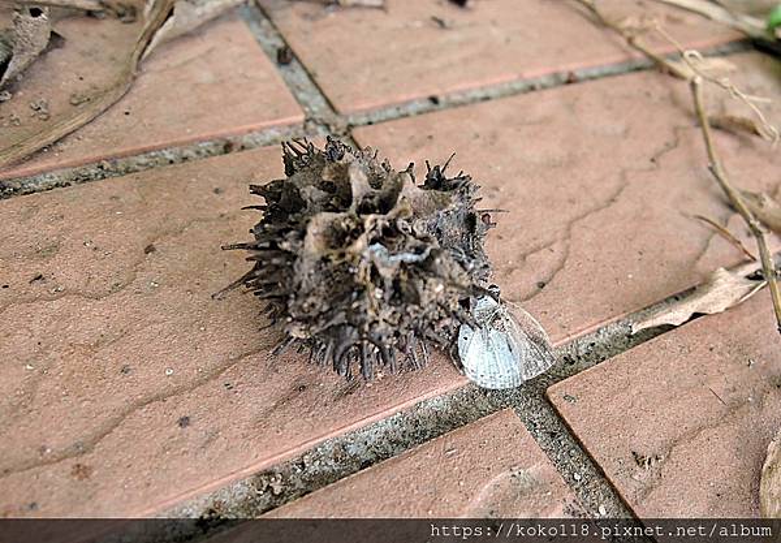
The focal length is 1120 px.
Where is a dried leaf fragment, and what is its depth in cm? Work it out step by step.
Pixel: (704, 300)
Endpoints: (631, 330), (763, 281)
Apparent size = sqrt((763 - 631)^2 + (330 - 281)^2) = 141 px
Physical size: about 2.0 cm
Depth = focal length * physical size / apparent size = 1120 * 2.0 / 141 = 15.9 cm
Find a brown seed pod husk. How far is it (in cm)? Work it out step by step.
Pixel: (366, 258)
Endpoints: (251, 206), (467, 300)
Apparent size = sqrt((467 - 251)^2 + (300 - 206)^2) = 236 px
Physical size: about 2.8 cm
Depth = focal length * physical size / apparent size = 1120 * 2.8 / 236 = 13.3 cm
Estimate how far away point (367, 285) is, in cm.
12.7
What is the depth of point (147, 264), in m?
0.151
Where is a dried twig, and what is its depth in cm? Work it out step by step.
Pixel: (737, 199)
Endpoints: (690, 82), (779, 332)
Apparent size = sqrt((779 - 690)^2 + (332 - 82)^2) = 265 px
Physical size: about 4.2 cm
Depth = focal length * physical size / apparent size = 1120 * 4.2 / 265 = 17.8 cm
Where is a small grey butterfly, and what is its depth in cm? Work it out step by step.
Pixel: (503, 345)
Endpoints: (462, 324), (546, 370)
Apparent size = sqrt((546 - 462)^2 + (370 - 324)^2) = 96 px
Physical size: about 1.2 cm
Depth = focal length * physical size / apparent size = 1120 * 1.2 / 96 = 14.0 cm
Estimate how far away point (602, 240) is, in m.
0.167
